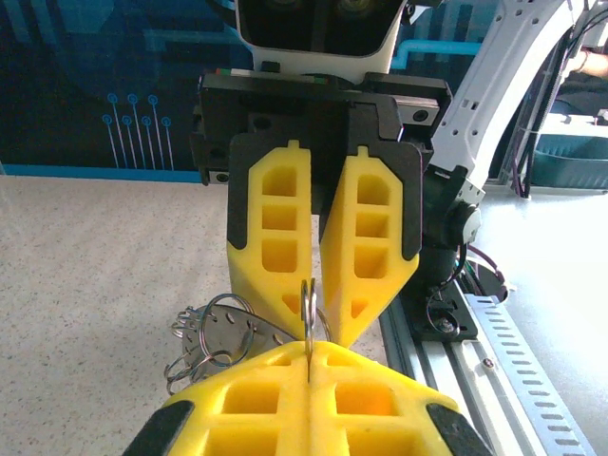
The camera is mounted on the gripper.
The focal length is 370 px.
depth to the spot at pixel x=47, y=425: 0.292 metres
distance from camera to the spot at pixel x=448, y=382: 0.340 metres
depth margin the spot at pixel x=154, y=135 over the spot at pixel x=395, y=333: 0.307 metres
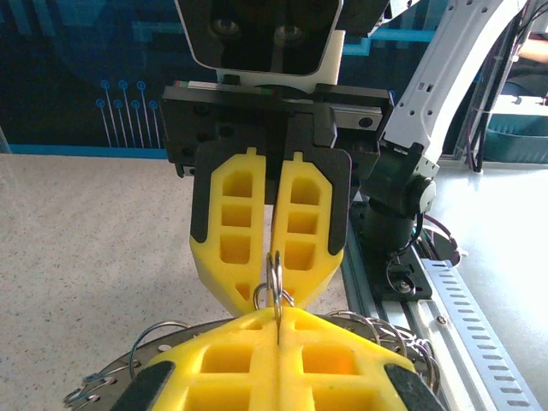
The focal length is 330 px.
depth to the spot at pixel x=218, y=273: 0.113 metres
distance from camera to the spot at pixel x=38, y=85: 0.667 metres
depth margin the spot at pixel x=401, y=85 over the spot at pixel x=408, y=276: 0.238 metres
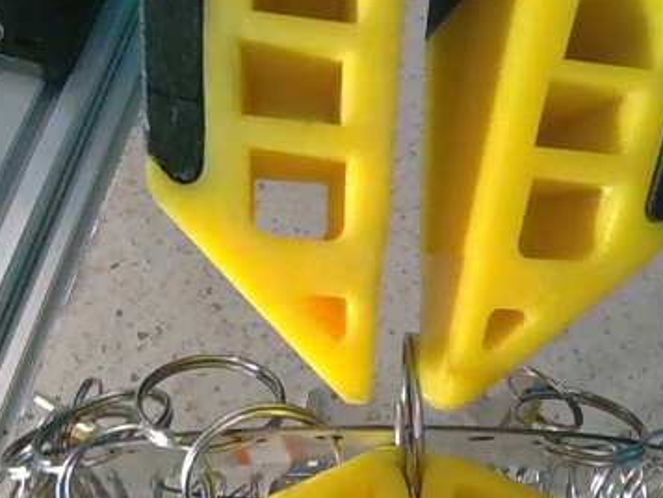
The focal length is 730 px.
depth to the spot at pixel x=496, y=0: 0.083 metres
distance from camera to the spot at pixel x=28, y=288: 0.296 metres
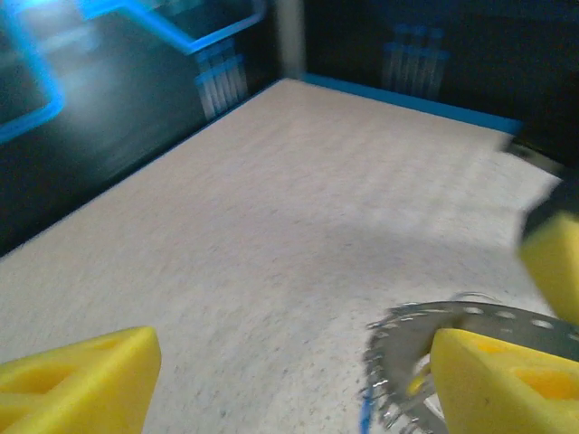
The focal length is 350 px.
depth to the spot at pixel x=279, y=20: 0.822 metres
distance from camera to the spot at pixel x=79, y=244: 0.526 metres
